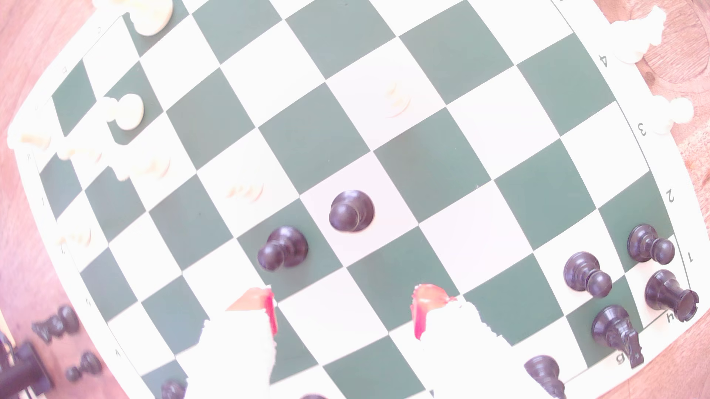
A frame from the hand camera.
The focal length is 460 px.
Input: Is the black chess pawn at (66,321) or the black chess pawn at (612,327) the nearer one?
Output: the black chess pawn at (612,327)
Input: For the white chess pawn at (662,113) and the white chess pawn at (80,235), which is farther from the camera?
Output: the white chess pawn at (80,235)
